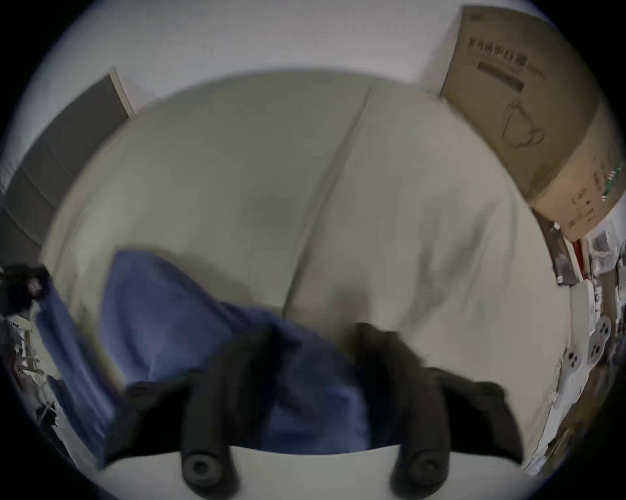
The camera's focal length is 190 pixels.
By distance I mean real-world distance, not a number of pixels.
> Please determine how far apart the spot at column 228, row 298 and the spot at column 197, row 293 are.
22 mm.
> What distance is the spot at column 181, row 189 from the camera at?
152 mm.
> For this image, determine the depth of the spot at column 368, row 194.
145 mm.
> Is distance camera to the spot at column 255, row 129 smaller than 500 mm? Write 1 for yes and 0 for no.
1
